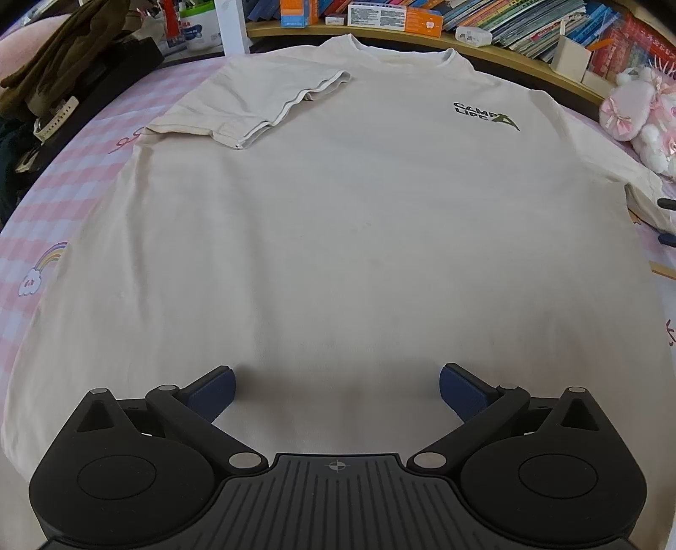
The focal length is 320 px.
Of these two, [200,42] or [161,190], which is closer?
[161,190]

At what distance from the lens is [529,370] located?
150 millimetres

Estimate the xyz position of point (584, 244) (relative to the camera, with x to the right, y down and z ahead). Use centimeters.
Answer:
(19.6, -3.8, 19.3)

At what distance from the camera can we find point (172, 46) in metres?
0.425

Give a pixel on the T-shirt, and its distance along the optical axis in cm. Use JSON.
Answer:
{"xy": [338, 220], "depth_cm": 20.1}

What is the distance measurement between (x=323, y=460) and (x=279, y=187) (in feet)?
0.643

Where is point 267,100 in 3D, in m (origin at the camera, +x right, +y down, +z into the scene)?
(-0.073, -0.197, 0.277)

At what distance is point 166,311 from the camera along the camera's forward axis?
16.9 cm

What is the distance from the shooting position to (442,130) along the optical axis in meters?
0.256

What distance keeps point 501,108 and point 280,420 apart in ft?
1.282

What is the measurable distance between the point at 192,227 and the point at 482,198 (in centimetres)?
21.1

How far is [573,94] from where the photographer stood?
34.0 cm

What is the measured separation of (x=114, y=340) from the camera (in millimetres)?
159

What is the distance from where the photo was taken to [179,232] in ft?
0.651

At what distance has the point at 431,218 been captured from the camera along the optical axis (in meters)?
0.201

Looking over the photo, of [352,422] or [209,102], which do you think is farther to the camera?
[209,102]

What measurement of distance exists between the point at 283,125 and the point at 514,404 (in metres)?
0.280

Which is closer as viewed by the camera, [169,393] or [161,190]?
[169,393]
